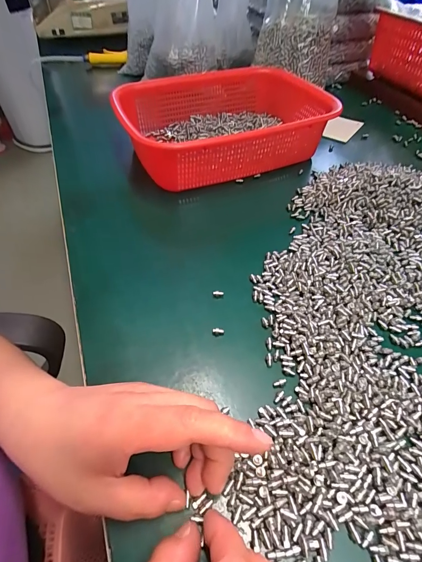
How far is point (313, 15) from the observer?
1.676ft

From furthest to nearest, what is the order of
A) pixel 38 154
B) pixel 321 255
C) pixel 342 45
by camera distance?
pixel 38 154
pixel 342 45
pixel 321 255

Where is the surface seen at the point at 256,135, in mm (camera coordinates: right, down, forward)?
(53, -170, 366)

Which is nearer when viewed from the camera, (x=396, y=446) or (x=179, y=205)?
(x=396, y=446)

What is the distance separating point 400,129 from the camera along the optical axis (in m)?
0.548

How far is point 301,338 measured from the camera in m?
0.257

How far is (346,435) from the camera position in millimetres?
209

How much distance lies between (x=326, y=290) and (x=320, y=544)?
7.35 inches

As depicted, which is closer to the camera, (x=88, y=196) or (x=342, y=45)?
(x=88, y=196)

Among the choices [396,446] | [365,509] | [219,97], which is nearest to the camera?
[365,509]

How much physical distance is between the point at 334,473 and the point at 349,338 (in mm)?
104

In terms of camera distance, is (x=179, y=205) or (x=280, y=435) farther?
(x=179, y=205)

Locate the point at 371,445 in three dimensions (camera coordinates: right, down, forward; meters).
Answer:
(0.108, 0.111, 0.209)

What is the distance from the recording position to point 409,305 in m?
0.286

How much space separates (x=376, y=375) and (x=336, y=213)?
0.673 ft

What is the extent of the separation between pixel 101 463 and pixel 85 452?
0.010 metres

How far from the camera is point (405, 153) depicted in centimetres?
49.9

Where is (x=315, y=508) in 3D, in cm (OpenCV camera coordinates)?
(6.2, 13.5, 18.5)

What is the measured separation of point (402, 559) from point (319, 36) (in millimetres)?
663

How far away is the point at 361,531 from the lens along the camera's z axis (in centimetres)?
18.3

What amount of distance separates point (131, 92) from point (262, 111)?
21.8 cm

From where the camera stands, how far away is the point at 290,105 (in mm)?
503

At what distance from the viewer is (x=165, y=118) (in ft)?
1.671
